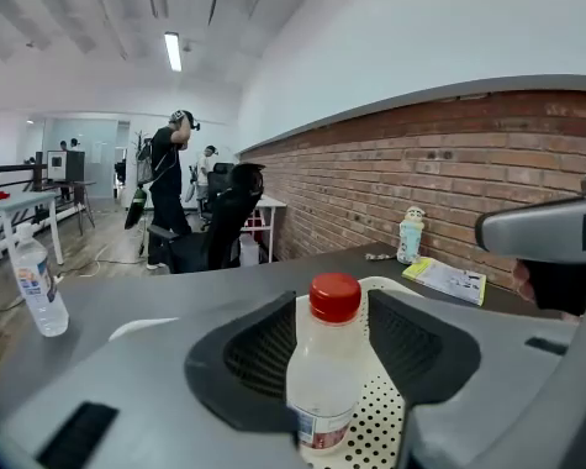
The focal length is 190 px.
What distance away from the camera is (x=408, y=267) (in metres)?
0.59

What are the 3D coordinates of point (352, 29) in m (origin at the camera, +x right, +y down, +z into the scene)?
(0.289, -1.224, 0.674)

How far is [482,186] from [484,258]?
0.852 feet

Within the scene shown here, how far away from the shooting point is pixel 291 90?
1402mm

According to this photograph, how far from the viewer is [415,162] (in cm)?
65.1

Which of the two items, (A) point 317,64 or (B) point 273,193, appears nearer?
(A) point 317,64

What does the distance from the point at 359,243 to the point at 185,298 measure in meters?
0.86

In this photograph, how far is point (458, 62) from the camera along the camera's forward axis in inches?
11.69

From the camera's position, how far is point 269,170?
231.7cm

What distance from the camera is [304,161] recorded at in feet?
4.99

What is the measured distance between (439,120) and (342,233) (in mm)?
830

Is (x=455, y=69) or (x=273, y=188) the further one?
(x=273, y=188)

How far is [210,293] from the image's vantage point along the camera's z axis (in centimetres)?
47.8

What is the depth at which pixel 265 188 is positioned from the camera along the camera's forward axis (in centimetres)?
247.5

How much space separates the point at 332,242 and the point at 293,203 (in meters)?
0.67

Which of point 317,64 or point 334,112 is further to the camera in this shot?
point 317,64

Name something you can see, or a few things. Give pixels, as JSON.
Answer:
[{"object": "bottle", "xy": [330, 383]}]

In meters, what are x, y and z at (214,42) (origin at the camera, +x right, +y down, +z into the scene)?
(-1.550, -3.090, 2.143)
